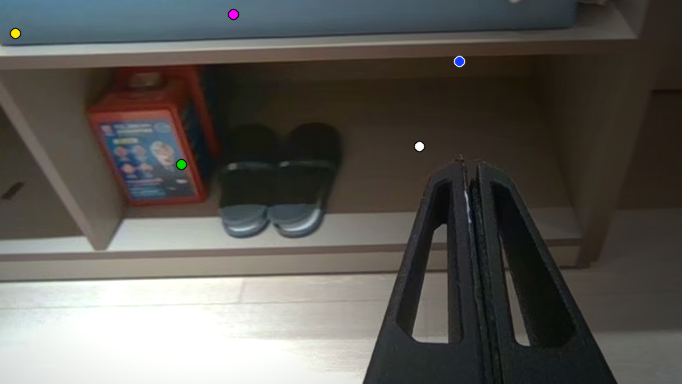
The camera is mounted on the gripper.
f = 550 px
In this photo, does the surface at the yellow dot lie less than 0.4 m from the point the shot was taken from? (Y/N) N.
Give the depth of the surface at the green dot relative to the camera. About 0.958 m.
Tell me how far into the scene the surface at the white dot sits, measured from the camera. About 1.068 m.
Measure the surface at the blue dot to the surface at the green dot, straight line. About 0.621 m.
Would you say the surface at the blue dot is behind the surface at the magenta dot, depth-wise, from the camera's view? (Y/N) Y.
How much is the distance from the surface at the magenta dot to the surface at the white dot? About 0.496 m.
